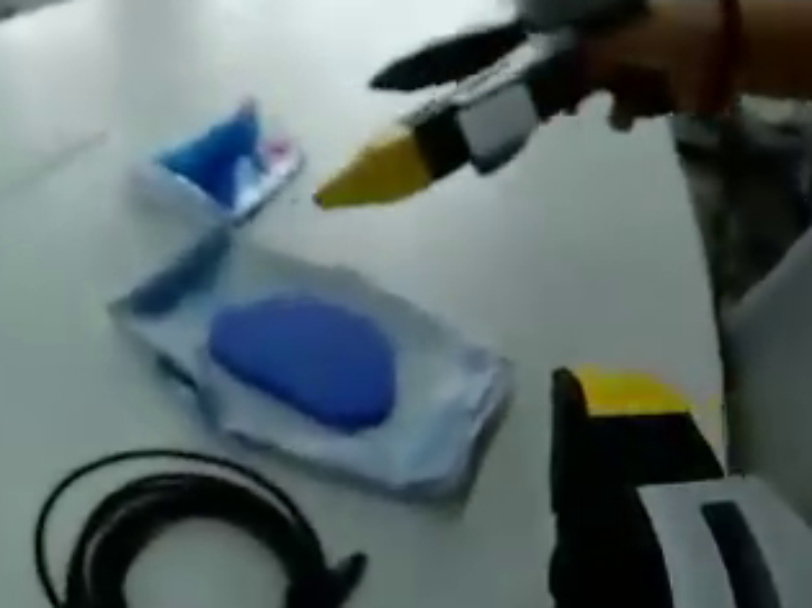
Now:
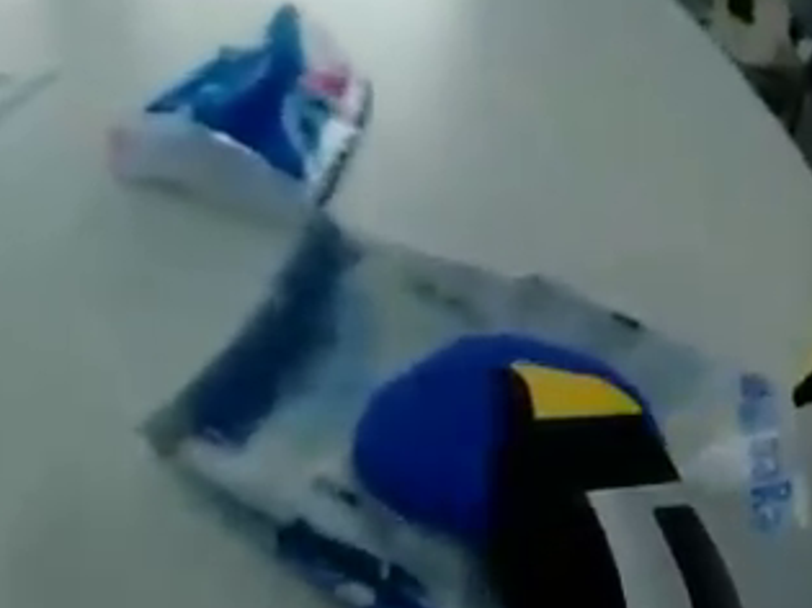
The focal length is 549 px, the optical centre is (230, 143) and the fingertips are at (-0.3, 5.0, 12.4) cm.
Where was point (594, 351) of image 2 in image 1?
[369, 313]
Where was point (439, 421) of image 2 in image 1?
[253, 327]
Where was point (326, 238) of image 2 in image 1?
[222, 235]
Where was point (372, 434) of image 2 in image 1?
[218, 327]
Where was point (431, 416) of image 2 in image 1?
[251, 324]
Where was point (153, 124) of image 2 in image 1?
[151, 172]
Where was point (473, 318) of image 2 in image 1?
[297, 285]
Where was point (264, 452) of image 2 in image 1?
[168, 327]
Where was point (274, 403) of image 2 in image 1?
[176, 306]
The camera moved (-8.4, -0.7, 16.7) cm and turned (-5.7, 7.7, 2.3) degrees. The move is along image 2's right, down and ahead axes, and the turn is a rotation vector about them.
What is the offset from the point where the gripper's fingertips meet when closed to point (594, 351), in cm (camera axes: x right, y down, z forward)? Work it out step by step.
In image 1: (369, 313)
Lens distortion: too large to triangulate
Estimated depth ≈ 15.1 cm
Right of the camera ≈ 12.8 cm
Down from the camera ≈ 7.3 cm
From the fingertips = (right, down, depth) - fingertips = (12.8, 7.3, 15.1) - (-0.3, 5.0, 12.4) = (13.1, 2.3, 2.7) cm
If I closed now, would that point be between the fingertips? no
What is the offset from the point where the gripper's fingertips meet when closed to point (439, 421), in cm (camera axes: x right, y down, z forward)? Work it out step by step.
In image 1: (253, 327)
Lens distortion: too large to triangulate
Estimated depth ≈ 13.6 cm
Right of the camera ≈ 6.1 cm
Down from the camera ≈ 8.1 cm
From the fingertips = (right, down, depth) - fingertips = (6.1, 8.1, 13.6) - (-0.3, 5.0, 12.4) = (6.4, 3.1, 1.2) cm
If I closed now, would that point be between the fingertips? no
